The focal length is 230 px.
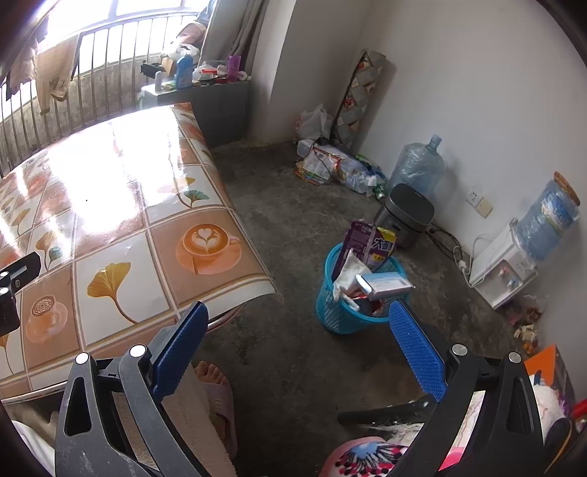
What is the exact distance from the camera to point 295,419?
1.546ft

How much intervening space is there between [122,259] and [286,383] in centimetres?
54.5

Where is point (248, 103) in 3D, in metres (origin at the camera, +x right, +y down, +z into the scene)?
(-0.352, -0.928, 1.256)

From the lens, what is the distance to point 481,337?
2.500 feet

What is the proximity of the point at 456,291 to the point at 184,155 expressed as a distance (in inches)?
46.67

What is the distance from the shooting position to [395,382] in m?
0.588

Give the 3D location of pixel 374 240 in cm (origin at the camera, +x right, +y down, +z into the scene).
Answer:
(20.0, -1.0, 60.1)

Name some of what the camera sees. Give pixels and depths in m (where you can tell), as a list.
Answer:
- purple packet (374, 240): 0.601 m
- water dispenser (514, 253)
- water bottle (416, 169)
- dark lidded bin (405, 215): 0.859 m
- slipper (217, 389): 0.446 m
- blue plastic waste basket (339, 312)

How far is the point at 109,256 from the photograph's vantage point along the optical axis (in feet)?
0.484

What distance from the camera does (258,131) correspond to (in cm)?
130.2

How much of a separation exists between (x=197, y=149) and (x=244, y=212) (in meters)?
0.619

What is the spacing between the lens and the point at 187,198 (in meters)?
0.218

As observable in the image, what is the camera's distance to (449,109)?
0.912 m

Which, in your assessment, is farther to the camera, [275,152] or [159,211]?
[275,152]

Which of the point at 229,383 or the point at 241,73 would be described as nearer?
the point at 229,383

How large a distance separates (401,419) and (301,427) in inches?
12.91

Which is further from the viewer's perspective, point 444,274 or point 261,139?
point 261,139

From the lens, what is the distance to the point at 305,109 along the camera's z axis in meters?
1.319
